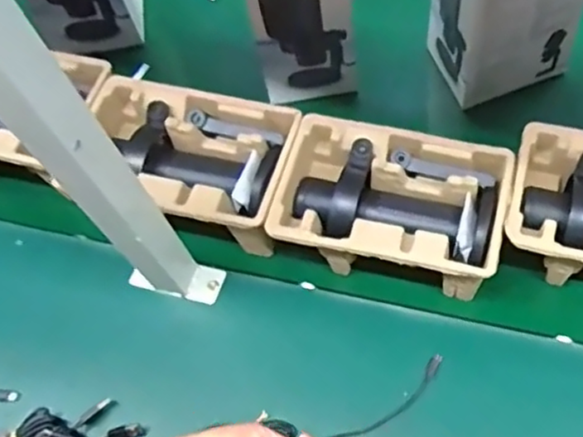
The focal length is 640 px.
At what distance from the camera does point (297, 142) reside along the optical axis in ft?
2.22

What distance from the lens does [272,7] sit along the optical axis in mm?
698

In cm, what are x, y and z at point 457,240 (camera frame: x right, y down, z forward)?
(16.5, 2.1, 61.3)

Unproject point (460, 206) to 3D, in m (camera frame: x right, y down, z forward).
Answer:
(0.173, -0.013, 0.634)

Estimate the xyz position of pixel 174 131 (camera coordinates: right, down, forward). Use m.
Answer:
(-0.119, -0.094, 0.713)

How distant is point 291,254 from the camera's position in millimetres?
733

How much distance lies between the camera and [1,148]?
0.73 meters

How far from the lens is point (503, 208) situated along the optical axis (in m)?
0.60

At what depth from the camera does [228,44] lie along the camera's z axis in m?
1.32

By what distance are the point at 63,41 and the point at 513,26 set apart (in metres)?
0.57

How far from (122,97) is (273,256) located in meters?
0.24

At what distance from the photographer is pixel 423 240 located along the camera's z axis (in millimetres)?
603

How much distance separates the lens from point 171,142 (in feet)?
2.39

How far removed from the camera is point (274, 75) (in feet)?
2.53
